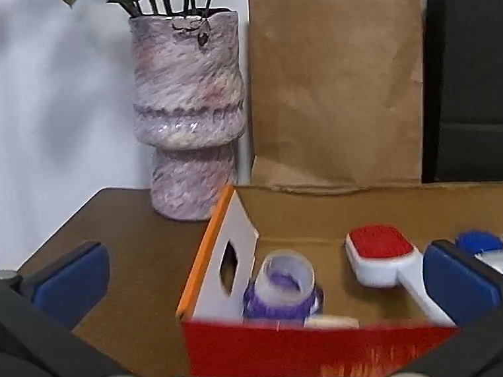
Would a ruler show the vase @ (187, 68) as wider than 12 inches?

No.

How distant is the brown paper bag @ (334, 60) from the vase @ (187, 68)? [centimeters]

16.8 centimeters.

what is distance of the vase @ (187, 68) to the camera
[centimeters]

51.7 centimeters.

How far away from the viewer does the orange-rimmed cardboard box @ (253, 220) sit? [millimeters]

516 millimeters.

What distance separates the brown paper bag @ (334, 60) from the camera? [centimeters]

56.2 centimeters.

